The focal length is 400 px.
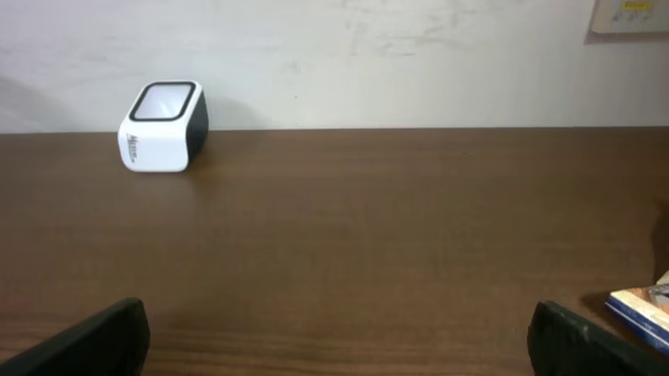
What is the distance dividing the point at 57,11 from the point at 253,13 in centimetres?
28.6

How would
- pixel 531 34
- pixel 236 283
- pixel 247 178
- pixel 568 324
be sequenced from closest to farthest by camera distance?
pixel 568 324 < pixel 236 283 < pixel 247 178 < pixel 531 34

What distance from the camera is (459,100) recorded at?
0.605m

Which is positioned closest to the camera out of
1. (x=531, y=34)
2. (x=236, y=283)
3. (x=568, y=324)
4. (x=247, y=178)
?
(x=568, y=324)

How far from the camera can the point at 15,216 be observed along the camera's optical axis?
0.444 meters

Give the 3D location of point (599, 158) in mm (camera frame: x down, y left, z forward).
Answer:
(-40, -353, 519)

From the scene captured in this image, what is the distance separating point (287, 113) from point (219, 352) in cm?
41.6

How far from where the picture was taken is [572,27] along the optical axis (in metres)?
0.541

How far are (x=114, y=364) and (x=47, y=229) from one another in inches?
16.82

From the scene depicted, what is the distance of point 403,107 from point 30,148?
0.581 meters

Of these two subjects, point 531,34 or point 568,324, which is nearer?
point 568,324

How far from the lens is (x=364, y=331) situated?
0.296 meters

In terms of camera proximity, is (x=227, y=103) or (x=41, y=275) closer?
(x=41, y=275)

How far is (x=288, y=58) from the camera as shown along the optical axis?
0.583 metres

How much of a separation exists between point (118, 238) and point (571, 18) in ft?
2.084

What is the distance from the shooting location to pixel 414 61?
1.894ft

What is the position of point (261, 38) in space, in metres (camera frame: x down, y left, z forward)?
(-0.220, 0.106, 0.570)

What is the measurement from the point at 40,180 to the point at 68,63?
0.201 metres

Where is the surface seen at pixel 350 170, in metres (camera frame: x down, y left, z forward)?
(-0.023, -0.021, 0.511)

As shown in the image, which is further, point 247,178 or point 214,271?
point 247,178

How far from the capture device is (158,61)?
1.941ft

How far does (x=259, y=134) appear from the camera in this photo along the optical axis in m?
0.621

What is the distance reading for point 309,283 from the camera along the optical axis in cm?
34.1
